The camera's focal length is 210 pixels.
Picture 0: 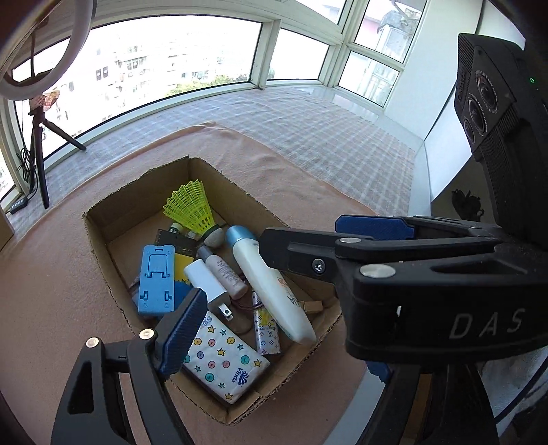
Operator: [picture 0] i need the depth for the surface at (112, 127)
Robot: 37.5 centimetres.
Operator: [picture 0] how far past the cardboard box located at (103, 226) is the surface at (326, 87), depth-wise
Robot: 93.7 centimetres.
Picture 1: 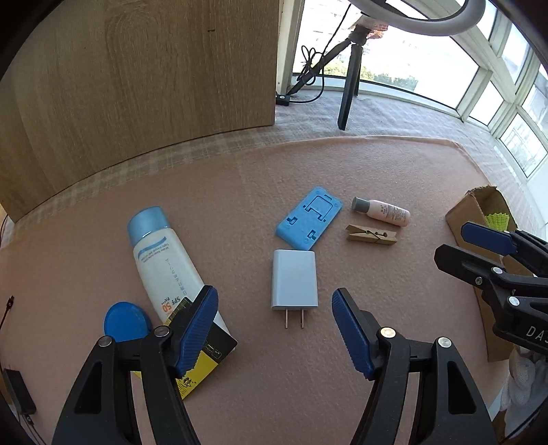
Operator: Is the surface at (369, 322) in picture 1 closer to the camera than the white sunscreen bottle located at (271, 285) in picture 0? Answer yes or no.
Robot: Yes.
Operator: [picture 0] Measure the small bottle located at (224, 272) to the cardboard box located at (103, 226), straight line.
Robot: 17.0 centimetres.
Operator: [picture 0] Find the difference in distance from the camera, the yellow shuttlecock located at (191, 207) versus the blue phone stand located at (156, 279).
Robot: 5.1 centimetres.
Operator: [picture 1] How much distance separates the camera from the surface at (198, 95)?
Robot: 21.4 centimetres.
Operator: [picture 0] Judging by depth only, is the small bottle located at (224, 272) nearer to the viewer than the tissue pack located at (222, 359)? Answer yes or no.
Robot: No.
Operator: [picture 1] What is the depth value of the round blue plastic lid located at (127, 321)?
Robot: 13.5 centimetres.
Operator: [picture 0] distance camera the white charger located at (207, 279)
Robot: 18.8 centimetres.
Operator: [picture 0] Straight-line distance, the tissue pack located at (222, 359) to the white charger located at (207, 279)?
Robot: 7.6 centimetres.
